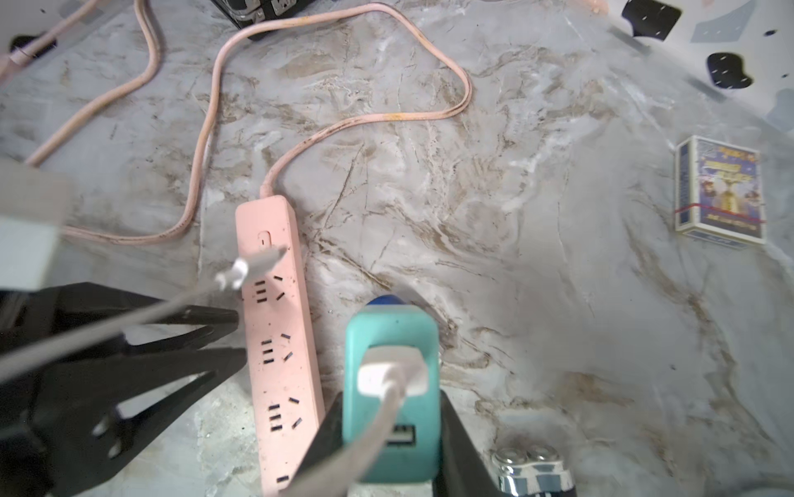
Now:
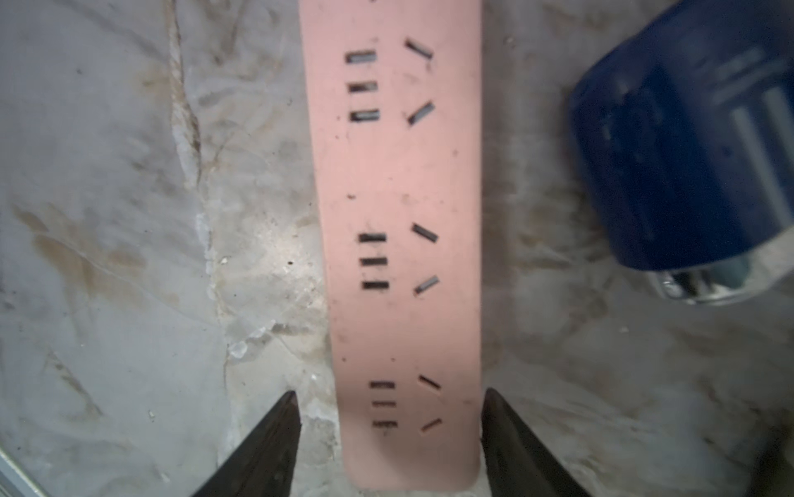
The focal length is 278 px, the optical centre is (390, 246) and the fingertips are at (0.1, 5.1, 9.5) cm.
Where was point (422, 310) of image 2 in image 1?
[296, 434]
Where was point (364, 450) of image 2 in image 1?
out of view
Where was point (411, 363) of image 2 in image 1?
[294, 462]
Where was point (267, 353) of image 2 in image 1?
[229, 489]
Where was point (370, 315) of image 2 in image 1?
[275, 443]
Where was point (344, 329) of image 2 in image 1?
[264, 452]
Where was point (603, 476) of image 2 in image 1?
out of view
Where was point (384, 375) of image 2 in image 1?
[283, 473]
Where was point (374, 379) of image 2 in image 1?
[279, 476]
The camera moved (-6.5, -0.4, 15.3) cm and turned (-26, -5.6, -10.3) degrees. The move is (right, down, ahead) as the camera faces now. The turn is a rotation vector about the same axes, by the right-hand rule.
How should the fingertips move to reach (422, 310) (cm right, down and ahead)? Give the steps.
Same point in image 1: (296, 434)
Lens distortion: small
Corrected for the turn = (296, 434) rotated by (26, 5.6, 10.3) degrees = (321, 270)
Disparity in x = 321 - 422 = -101 px
Pixels from centre = 321 - 390 = -69 px
Depth = (focal length · move right - pixels from centre · move ahead) / disparity = (278 · (-6.5) - (-69) · 15.3) / (-101) = (-1807 - (-1055.7)) / (-101) = -751.3 / (-101) = 7.4 cm
Right of the camera = (x - centre x) · depth / focal length = (422 - 390) · 7.4 / 278 = 0.9 cm
Down from the camera = (y - centre y) · depth / focal length = (310 - 246) · 7.4 / 278 = 1.7 cm
Offset = (right, down, depth) - fingertips = (0.9, 1.7, 7.4) - (0.1, 5.1, 9.5) = (0.8, -3.4, -2.1) cm
Between the fingers? no
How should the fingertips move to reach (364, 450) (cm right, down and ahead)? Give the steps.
Same point in image 1: out of view, so can't triangulate
Depth by eye ≈ 8.5 cm
Right of the camera ≈ -0.8 cm
Down from the camera ≈ 5.8 cm
Offset = (right, down, depth) - fingertips = (-0.8, 5.8, 8.5) - (0.1, 5.1, 9.5) = (-0.9, 0.7, -1.0) cm
Between the fingers? yes
